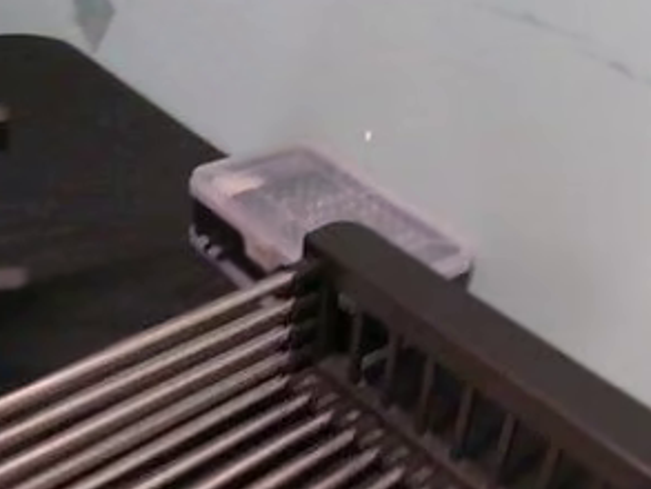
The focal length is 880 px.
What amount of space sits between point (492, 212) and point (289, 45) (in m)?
0.184

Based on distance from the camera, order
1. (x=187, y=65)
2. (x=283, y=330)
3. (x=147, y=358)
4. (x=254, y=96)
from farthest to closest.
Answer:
(x=187, y=65) > (x=254, y=96) > (x=283, y=330) > (x=147, y=358)

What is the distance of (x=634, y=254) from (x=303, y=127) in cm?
25.4

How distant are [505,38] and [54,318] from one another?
0.908 feet

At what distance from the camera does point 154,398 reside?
37.8 cm

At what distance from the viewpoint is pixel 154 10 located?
0.690 metres

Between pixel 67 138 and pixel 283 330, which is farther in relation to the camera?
pixel 67 138

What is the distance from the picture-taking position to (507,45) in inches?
16.68

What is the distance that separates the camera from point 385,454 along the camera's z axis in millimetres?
399

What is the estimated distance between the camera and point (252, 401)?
1.389 feet

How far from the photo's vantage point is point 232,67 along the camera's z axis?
629 millimetres

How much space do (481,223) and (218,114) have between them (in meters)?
0.260

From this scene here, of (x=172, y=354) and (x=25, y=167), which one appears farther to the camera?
(x=25, y=167)

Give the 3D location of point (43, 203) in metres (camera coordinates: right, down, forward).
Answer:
(-0.178, -0.024, 0.592)

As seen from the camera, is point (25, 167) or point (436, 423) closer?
point (436, 423)

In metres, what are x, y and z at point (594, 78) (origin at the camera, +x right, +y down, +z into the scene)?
(0.119, -0.073, 0.388)

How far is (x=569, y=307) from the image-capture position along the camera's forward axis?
438 mm

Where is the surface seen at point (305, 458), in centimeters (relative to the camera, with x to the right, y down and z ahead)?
(-0.9, 9.7, 39.1)

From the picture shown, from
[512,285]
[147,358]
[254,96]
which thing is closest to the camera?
[147,358]

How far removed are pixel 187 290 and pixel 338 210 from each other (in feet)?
0.324

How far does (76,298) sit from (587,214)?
28.3 centimetres

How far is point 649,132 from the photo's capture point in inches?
14.62

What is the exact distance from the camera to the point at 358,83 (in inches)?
20.61
